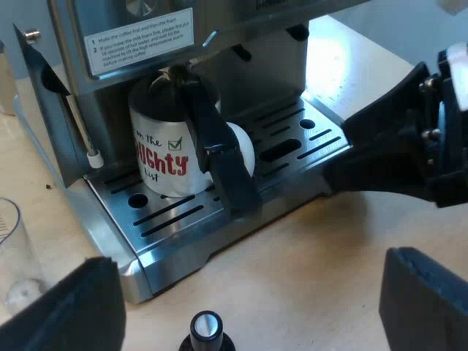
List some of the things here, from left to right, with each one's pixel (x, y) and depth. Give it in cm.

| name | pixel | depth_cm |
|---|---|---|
| clear plastic measuring cup | [22, 281] | 37.3 |
| silver espresso machine | [75, 64] | 24.4 |
| white mug | [168, 163] | 39.9 |
| black portafilter | [207, 333] | 33.2 |
| black portafilter | [217, 147] | 28.2 |

